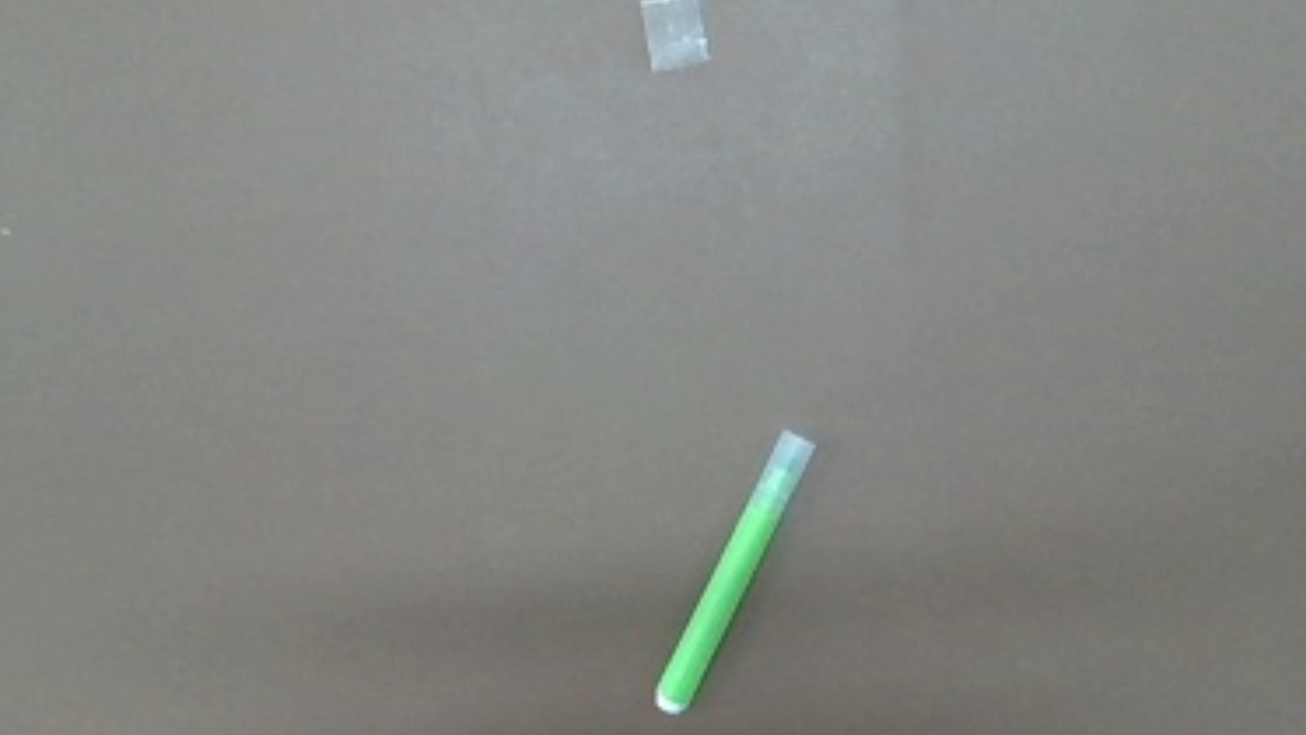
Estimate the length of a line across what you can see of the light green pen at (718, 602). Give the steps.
Real size ~ 13.3 cm
Edge pixels: (666, 711), (801, 435)
Size in pixels = sqrt((801 - 666)**2 + (711 - 435)**2) = 307 px
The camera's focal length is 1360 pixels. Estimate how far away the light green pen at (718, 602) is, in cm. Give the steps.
Depth = focal length * real size / size in pixels = 1360 * 13.3 / 307 = 58.9 cm
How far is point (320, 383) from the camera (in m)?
0.58
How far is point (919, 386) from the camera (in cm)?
56.9
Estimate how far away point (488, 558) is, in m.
0.59
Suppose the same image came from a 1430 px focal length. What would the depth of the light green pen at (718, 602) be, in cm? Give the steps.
Depth = focal length * real size / size in pixels = 1430 * 13.3 / 307 = 62.0 cm
